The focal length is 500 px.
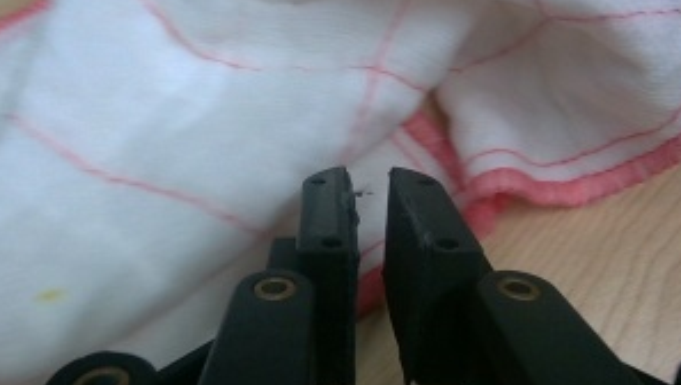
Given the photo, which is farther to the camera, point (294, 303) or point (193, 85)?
point (193, 85)

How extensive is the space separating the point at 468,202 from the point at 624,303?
0.042m

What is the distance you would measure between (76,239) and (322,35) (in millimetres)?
71

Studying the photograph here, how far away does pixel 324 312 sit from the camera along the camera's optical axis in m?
0.077

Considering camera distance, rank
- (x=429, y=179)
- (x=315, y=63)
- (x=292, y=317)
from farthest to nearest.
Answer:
(x=315, y=63) → (x=429, y=179) → (x=292, y=317)

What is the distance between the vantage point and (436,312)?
0.247 feet

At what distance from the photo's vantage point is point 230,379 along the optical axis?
54mm

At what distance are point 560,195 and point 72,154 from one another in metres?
0.115

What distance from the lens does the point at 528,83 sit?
11.3 cm

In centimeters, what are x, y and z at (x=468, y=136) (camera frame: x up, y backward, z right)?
(1.2, -11.0, 2.8)

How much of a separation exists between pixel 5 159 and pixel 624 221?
145mm

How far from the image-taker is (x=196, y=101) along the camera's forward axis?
0.372ft

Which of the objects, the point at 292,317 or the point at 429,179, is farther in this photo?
the point at 429,179

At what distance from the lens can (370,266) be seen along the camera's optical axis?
10.0cm

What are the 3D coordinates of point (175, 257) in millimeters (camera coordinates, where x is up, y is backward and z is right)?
(-13, -97, -33)

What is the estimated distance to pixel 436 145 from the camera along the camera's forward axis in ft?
0.373

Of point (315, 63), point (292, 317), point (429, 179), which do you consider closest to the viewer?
point (292, 317)

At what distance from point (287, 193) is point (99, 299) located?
0.042 m

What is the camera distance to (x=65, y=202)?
102mm

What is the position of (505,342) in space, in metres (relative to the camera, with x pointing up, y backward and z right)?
(-0.018, -0.061, 0.020)

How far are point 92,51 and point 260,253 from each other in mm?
67

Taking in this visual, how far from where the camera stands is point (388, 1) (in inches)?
4.52
